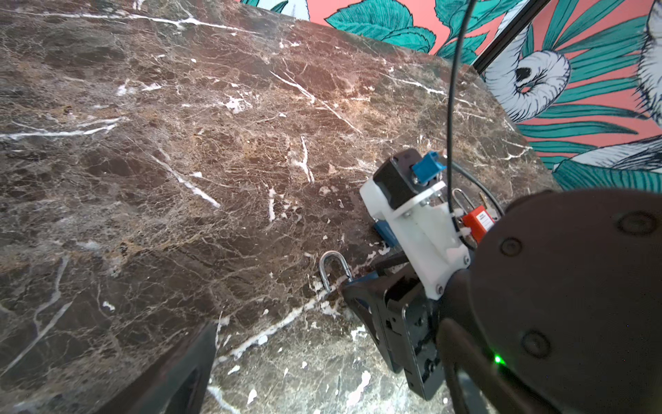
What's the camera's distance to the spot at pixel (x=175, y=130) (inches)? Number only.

10.2

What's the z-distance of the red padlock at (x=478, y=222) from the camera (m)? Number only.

0.345

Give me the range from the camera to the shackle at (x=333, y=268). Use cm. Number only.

25.2

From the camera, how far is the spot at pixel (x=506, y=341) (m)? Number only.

0.069

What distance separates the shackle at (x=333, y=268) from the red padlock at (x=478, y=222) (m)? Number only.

0.243

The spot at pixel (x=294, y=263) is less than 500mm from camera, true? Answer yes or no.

Yes.

